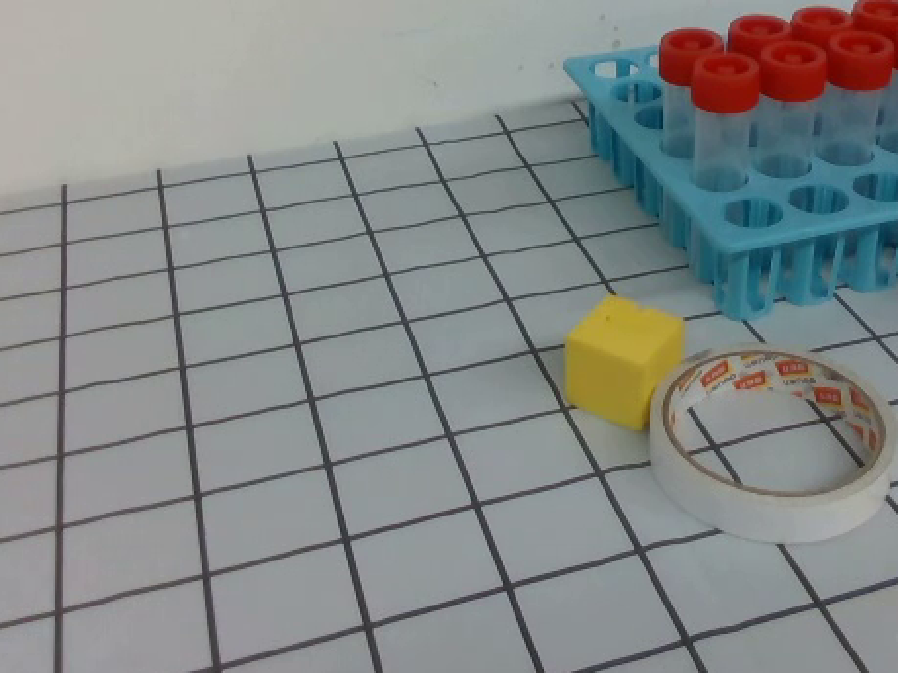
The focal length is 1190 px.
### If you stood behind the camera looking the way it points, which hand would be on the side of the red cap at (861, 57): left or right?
right

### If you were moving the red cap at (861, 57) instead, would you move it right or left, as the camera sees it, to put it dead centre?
left

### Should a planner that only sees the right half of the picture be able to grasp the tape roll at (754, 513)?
yes

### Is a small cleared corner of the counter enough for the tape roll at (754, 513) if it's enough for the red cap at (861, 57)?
no

